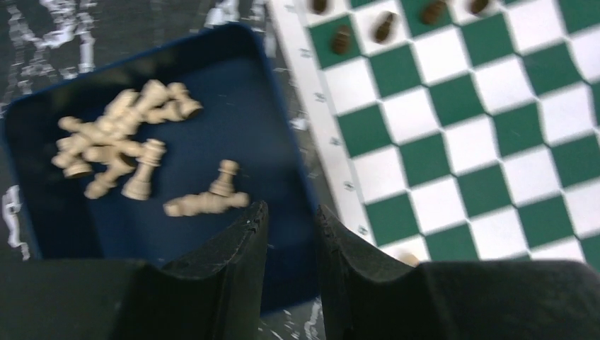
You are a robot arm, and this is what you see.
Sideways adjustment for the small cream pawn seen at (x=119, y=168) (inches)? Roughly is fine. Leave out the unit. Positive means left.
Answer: 5
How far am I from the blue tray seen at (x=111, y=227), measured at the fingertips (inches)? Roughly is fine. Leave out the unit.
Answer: 7
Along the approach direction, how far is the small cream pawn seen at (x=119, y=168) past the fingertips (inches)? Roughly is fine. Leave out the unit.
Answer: 3
